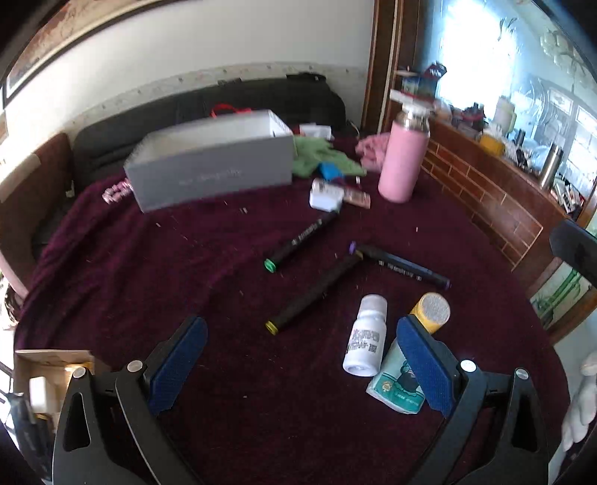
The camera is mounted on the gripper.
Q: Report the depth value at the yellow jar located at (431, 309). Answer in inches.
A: about 8.1 in
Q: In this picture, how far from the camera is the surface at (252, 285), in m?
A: about 0.258 m
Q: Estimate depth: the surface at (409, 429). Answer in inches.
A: about 5.8 in
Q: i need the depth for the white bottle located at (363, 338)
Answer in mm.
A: about 190 mm
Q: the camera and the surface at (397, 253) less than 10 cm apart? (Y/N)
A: N
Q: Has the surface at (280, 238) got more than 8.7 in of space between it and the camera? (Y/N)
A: Y
